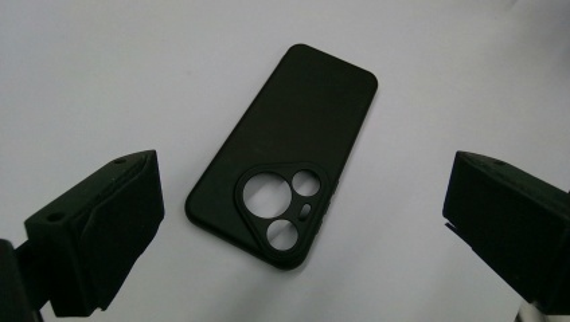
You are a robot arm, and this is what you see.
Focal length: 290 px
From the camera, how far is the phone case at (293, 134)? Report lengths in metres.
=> 0.198 metres
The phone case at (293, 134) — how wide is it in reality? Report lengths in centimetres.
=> 7.5 centimetres
